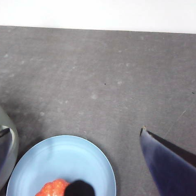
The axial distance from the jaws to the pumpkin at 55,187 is 4.5 in.
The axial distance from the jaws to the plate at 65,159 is 7.9 in.
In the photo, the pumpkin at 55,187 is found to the left of the gripper.
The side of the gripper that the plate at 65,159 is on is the left.
